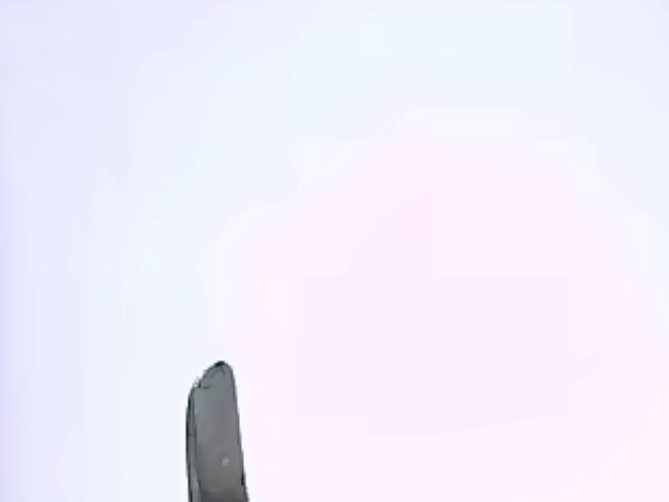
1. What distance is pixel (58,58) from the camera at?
34 cm.
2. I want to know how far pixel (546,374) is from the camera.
30 cm.
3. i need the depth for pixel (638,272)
30 cm.
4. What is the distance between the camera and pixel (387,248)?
31 cm.
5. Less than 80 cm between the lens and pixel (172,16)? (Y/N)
Y.
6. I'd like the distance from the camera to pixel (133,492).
30 cm.
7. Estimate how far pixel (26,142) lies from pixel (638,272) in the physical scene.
14 cm.
